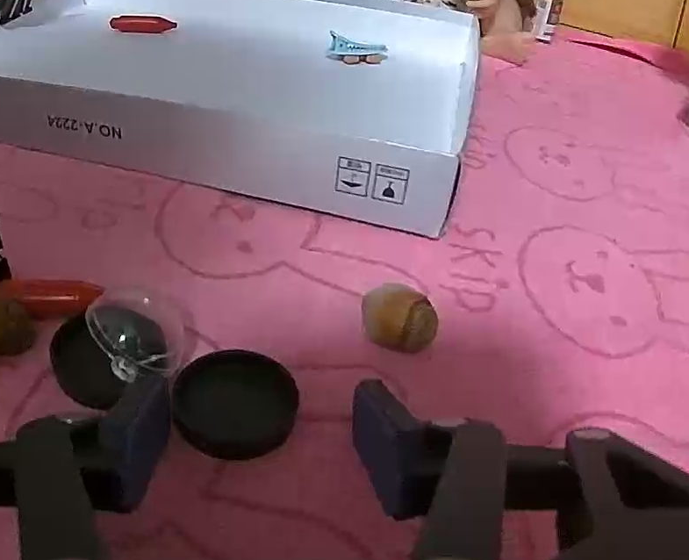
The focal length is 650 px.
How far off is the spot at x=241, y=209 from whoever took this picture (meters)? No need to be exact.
0.25 metres
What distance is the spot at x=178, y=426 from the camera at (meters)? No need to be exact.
0.16 metres
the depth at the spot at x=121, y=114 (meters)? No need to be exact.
0.24 metres
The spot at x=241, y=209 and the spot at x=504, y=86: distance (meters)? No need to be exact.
0.23 metres
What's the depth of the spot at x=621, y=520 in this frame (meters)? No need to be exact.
0.07 metres
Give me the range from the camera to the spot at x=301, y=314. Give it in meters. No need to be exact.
0.21 metres
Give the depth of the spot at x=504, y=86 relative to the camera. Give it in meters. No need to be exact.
0.40 metres
